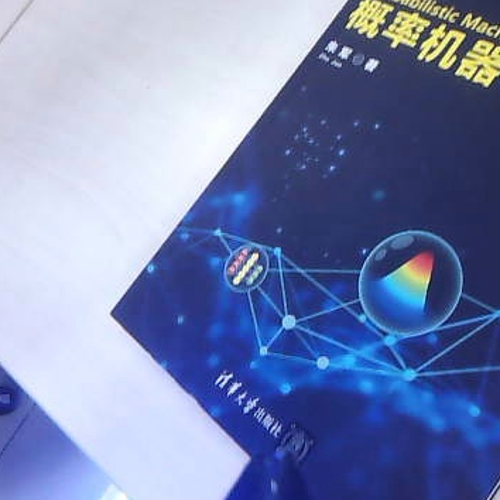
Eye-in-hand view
So is the book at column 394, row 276 left of the fingers, or right of them? Answer: Right
What distance along the pointing axis separates the jaws from the book? Answer: About 16.8 cm
